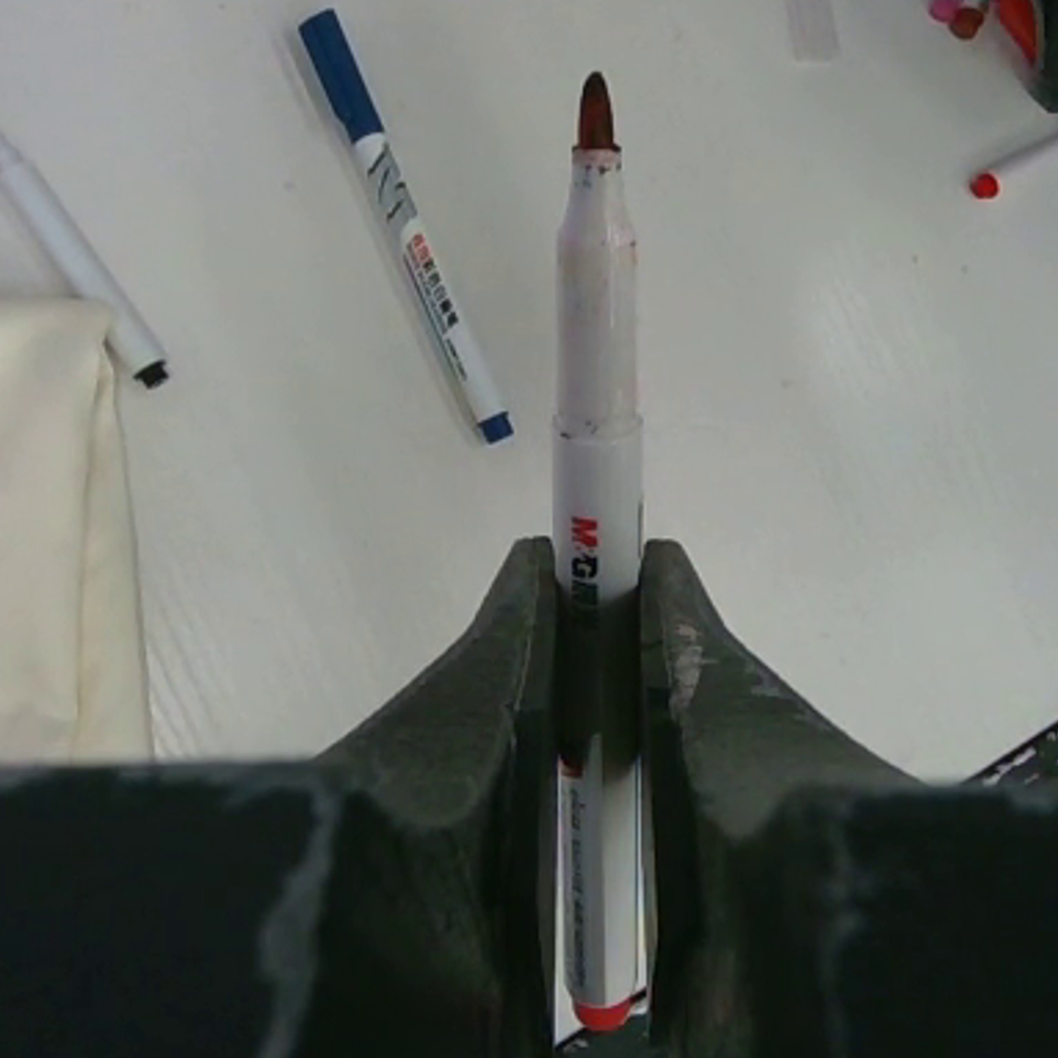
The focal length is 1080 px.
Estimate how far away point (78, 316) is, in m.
0.285
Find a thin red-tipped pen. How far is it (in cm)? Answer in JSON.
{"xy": [598, 125], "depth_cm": 10.0}
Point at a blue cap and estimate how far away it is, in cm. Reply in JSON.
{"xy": [321, 37], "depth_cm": 31.9}
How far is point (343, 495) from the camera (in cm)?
31.7
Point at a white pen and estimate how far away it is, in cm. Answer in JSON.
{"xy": [139, 352], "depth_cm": 29.8}
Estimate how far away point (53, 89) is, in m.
0.305
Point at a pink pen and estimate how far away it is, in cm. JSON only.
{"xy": [948, 6], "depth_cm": 39.3}
